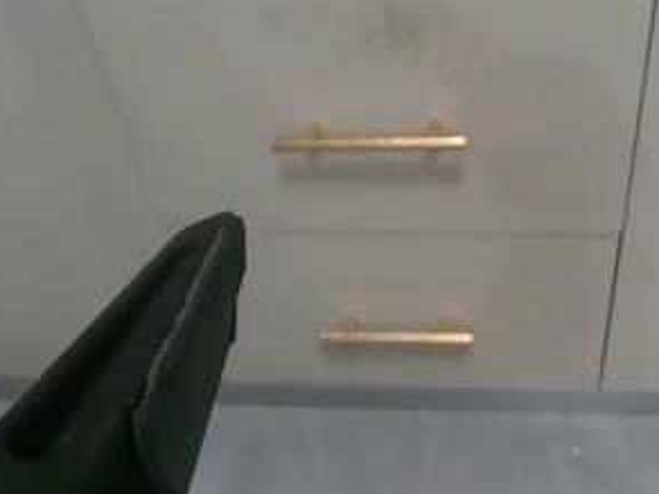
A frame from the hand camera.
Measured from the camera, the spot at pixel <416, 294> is 72.3 centimeters away.
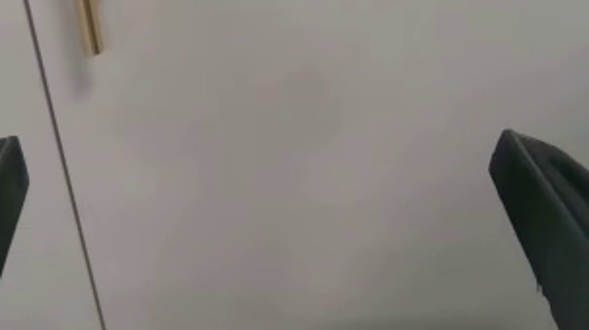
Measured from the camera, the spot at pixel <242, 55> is 32.1 centimeters away.
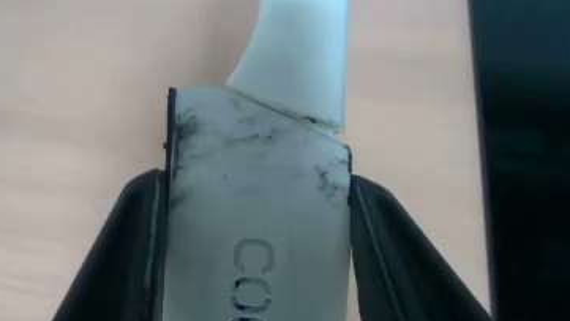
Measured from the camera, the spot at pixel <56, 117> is 37.5 centimeters away.
